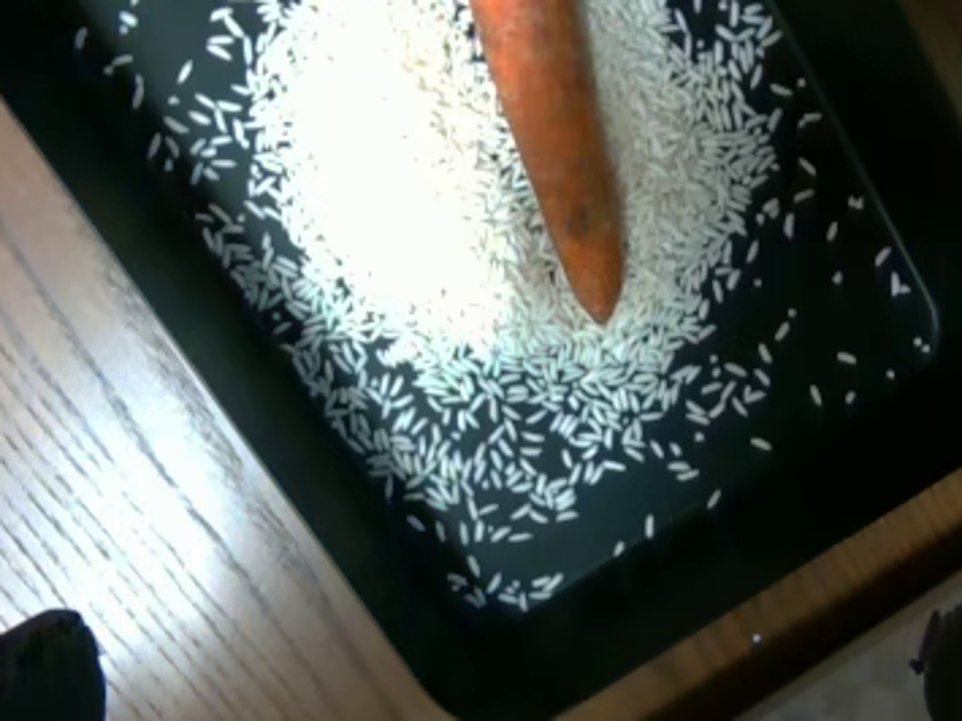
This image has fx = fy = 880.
Vertical direction only, in the image: which way is the carrot from the black tray at (516, 665), up or down?
Options: down | up
Answer:
up
Does a 11 cm forward stroke of the gripper carry the fingertips past the carrot?
Options: No | Yes
Answer:
No
